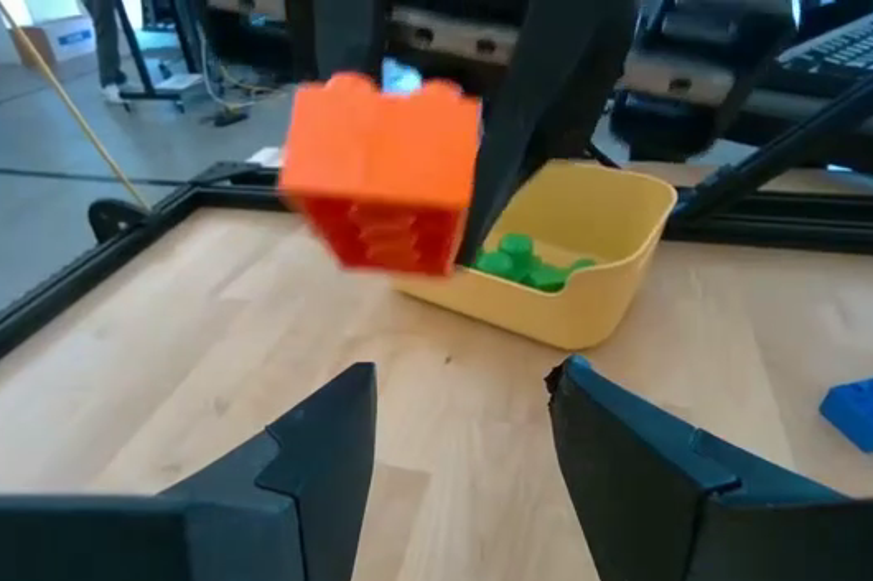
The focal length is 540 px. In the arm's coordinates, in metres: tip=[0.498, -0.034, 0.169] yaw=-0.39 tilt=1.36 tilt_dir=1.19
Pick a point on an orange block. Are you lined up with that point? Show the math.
Orange block: at (381, 175)
Going straight down, the gripper lands at: (464, 394)
Error right in the image ≈ -0.013 m
Error up in the image ≈ 0.005 m
Image right, in the arm's axes = (cos(yaw), sin(yaw)) = (cos(-0.39), sin(-0.39)) = (0.925, -0.380)
Image up, in the arm's axes = (-sin(yaw), cos(yaw)) = (0.380, 0.925)
Move = error right × image right + error up × image up = -0.013 × (0.925, -0.380) + 0.005 × (0.380, 0.925) = (-0.010, 0.010) m
New position = tip + move = (0.498, -0.034) + (-0.010, 0.010) = (0.488, -0.024) m
Distance to move = √((-0.010)² + 0.010²) = 0.014 m
Lined up (within 0.02 m)? 0.014 < 0.02, so yes
